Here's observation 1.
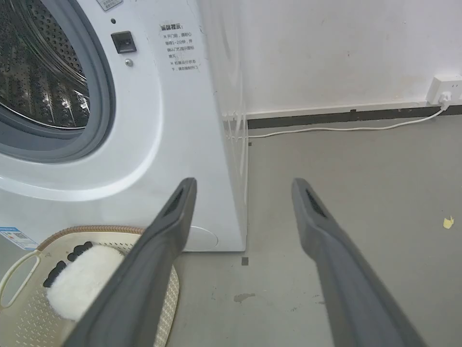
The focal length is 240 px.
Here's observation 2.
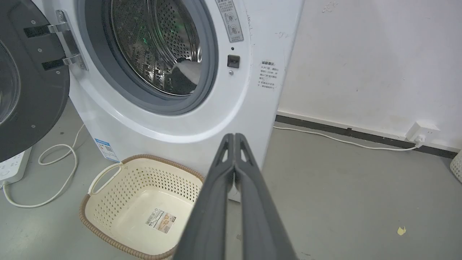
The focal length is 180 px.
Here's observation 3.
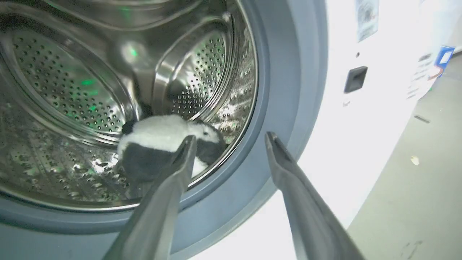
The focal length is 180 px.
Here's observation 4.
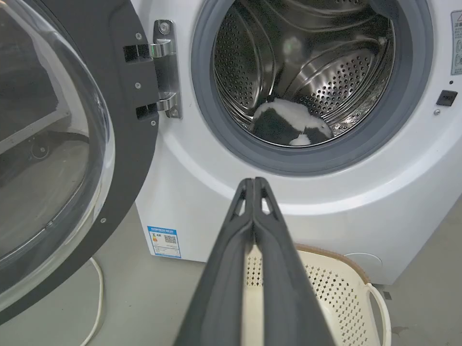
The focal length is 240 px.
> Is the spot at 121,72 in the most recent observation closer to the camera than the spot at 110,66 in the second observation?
yes
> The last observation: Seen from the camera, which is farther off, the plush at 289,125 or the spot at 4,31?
the plush at 289,125
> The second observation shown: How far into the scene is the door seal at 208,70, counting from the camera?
roughly 0.368 meters
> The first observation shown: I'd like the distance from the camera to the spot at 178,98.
roughly 0.309 meters
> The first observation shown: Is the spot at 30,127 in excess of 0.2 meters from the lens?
yes
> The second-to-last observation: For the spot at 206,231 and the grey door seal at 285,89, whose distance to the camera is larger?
the spot at 206,231
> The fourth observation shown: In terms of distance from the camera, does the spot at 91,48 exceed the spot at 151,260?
no
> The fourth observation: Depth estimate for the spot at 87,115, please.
roughly 0.278 meters
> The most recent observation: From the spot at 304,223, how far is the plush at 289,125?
roughly 0.242 meters
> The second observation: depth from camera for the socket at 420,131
roughly 0.806 meters
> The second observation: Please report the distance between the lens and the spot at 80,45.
roughly 0.431 meters
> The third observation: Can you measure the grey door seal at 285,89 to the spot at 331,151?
roughly 0.107 meters
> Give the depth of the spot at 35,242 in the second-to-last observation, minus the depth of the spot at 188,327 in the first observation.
-0.324 meters
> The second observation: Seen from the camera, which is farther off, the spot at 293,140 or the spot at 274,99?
the spot at 293,140
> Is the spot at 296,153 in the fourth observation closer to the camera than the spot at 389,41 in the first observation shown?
yes
